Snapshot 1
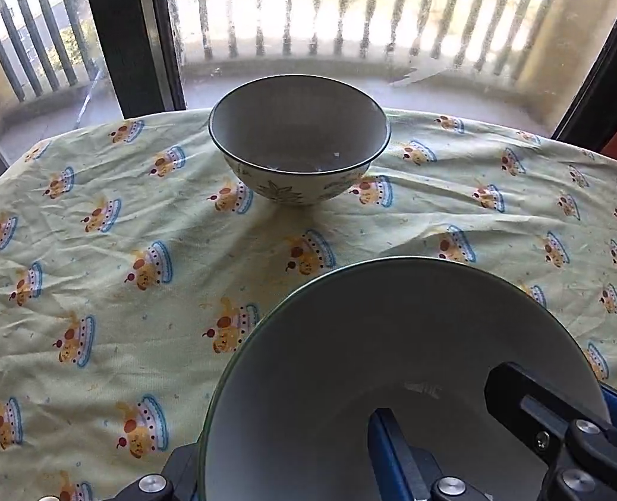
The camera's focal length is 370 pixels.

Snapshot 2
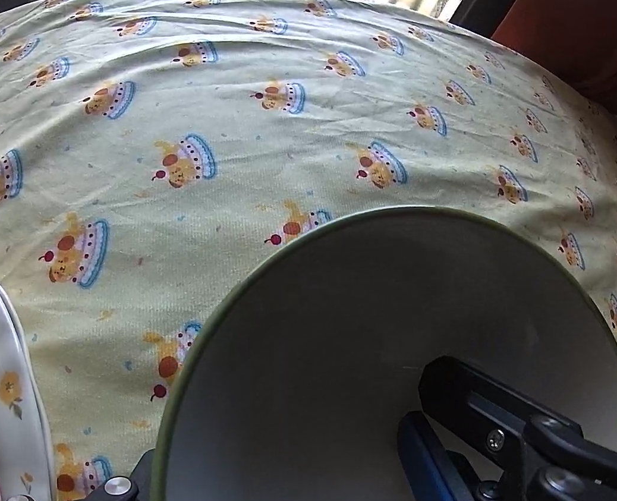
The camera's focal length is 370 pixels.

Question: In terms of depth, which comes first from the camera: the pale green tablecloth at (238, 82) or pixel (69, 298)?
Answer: pixel (69, 298)

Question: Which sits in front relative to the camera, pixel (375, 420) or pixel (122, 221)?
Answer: pixel (375, 420)

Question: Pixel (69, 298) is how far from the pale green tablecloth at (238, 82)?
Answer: about 17.5cm

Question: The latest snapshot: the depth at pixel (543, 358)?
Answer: about 9.4cm

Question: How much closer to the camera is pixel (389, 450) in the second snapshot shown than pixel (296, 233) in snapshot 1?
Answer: 16.7cm

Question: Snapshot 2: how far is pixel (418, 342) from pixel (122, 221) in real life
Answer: about 14.6cm

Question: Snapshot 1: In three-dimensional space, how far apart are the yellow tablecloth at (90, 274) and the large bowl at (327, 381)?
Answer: about 21.9cm

